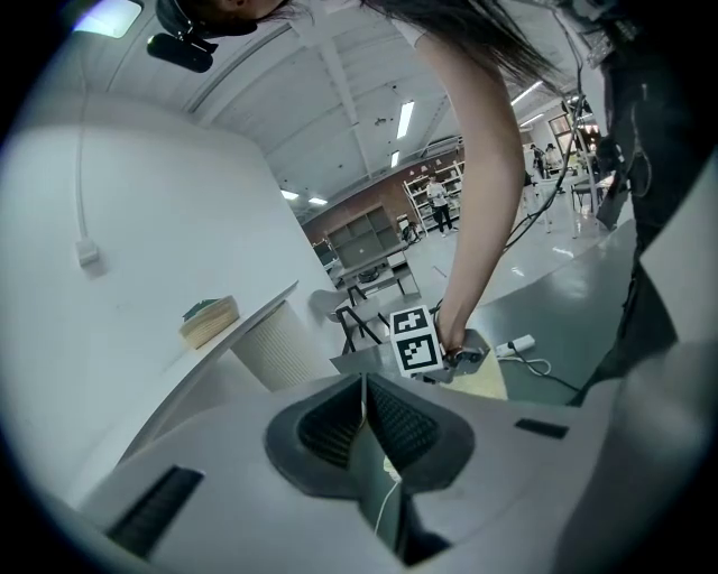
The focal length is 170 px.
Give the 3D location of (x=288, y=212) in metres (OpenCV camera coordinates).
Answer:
(-0.856, -0.939, 1.878)

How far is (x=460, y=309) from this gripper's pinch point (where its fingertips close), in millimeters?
185

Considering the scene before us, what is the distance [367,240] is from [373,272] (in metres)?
1.638

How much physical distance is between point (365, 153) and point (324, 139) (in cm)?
145.8

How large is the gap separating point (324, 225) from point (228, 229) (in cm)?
452.0

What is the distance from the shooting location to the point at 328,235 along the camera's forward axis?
2372 mm

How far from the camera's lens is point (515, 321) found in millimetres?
784

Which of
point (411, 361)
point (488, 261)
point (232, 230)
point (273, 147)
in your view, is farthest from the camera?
point (273, 147)

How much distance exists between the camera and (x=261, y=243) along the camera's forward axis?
49.47 inches

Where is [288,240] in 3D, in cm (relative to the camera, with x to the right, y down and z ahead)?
(-73.6, -51.2, 166.6)

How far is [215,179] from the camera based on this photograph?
94.1cm

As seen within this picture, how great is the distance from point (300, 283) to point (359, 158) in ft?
12.873

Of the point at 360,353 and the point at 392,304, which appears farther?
the point at 392,304

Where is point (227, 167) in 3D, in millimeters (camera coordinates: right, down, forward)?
(-1165, -1078, 1074)

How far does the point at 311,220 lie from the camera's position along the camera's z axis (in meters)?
5.198

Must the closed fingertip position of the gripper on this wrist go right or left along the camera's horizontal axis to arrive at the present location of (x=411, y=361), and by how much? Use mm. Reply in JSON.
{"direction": "right", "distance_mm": 69}

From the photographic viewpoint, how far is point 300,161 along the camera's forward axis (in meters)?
2.720

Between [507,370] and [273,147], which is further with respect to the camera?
[273,147]

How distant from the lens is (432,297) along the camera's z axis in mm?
2042

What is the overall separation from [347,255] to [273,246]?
120.6cm

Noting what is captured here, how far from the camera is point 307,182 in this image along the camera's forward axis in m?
3.728

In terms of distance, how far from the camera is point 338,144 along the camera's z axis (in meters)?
2.707

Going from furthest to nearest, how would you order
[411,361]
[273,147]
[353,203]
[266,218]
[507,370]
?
1. [353,203]
2. [273,147]
3. [266,218]
4. [507,370]
5. [411,361]

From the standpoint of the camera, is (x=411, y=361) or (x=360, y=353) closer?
(x=411, y=361)

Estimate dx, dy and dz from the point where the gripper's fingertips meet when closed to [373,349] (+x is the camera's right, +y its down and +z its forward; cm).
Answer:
(10.2, 42.0, 116.7)

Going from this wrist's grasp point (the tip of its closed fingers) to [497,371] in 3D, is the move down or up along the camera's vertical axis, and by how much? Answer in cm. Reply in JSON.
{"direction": "down", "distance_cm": 13.7}

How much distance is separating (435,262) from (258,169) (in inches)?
119.35
